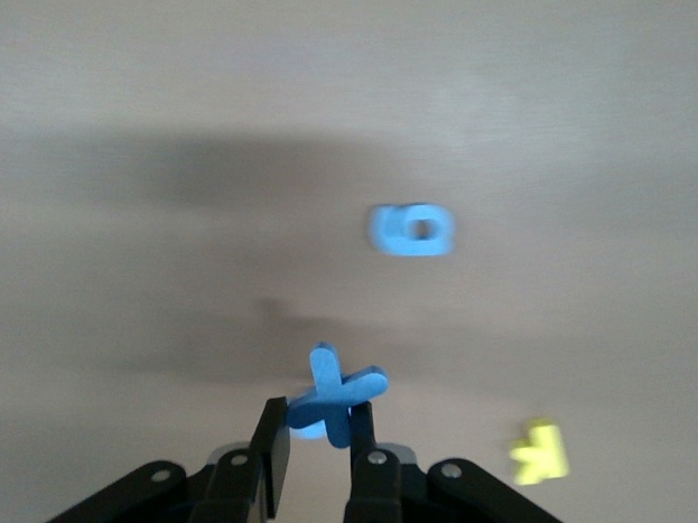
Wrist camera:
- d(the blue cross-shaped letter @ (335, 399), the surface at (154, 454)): 142 millimeters
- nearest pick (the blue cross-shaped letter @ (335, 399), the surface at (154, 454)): the blue cross-shaped letter @ (335, 399)
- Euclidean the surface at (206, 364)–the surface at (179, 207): 79 millimeters
